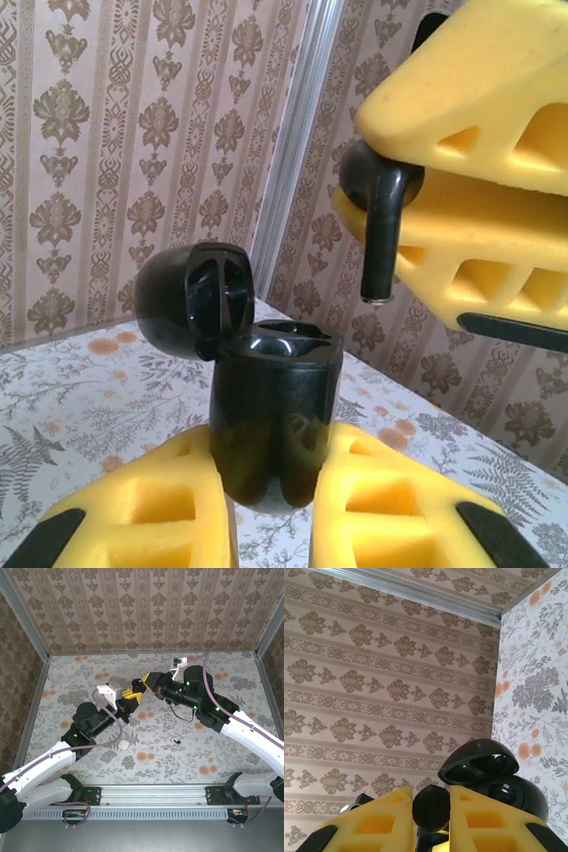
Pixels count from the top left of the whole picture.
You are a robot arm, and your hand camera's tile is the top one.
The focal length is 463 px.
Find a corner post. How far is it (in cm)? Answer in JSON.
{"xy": [295, 144], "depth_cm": 84.3}
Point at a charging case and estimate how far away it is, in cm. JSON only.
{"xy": [272, 414], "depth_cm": 6.6}
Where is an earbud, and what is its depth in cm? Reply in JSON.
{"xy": [381, 232], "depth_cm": 8.2}
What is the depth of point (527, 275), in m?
0.091
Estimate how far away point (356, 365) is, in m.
0.752
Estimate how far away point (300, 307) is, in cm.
92.2
